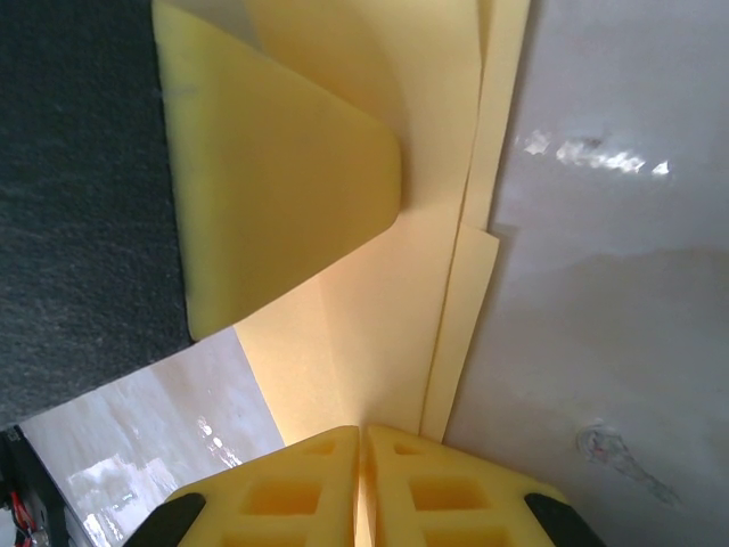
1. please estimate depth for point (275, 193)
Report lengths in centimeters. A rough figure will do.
5 centimeters, roughly.
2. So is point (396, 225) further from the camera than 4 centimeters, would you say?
Yes
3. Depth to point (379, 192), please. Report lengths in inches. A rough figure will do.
I'd say 3 inches.
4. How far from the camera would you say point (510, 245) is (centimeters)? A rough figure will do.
Estimated at 7 centimeters.
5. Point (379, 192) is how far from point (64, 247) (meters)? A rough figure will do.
Roughly 0.04 meters in a straight line.
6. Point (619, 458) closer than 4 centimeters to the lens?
No
